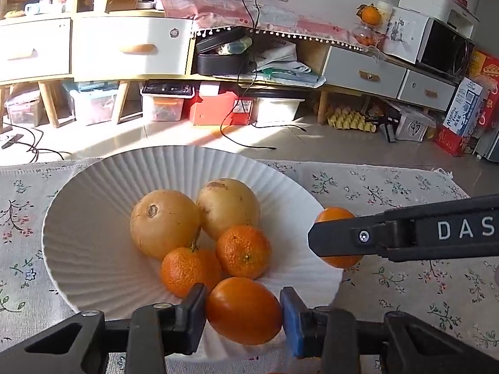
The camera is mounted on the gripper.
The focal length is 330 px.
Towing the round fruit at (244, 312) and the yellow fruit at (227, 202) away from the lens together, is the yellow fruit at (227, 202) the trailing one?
no
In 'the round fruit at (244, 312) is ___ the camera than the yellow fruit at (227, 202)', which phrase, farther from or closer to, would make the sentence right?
closer to
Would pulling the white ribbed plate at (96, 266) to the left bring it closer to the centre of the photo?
no
